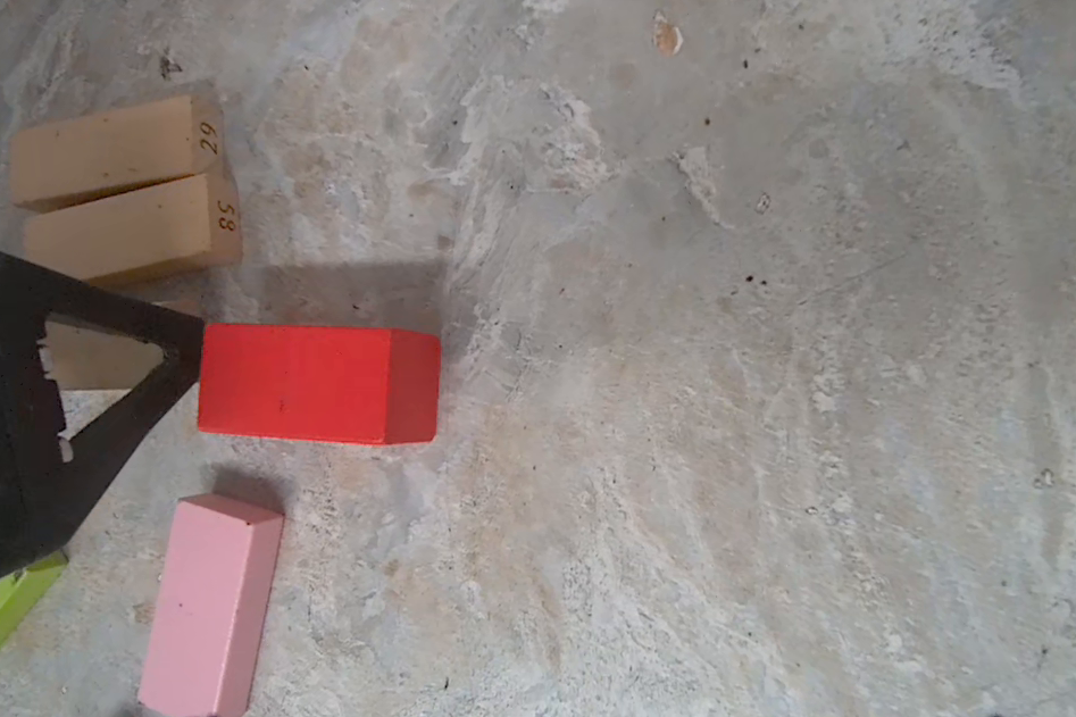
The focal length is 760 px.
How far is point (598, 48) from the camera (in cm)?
22.6
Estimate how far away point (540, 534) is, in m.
0.22
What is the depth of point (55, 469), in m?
0.19
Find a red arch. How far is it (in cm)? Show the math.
Pixel: (313, 383)
Endpoints: (201, 379), (439, 389)
Apparent size = √((439 - 201)² + (389 - 379)²) = 238 px
Physical size ≈ 6.7 cm
Depth = focal length × physical size / apparent size = 760 × 6.7 / 238 = 21.4 cm
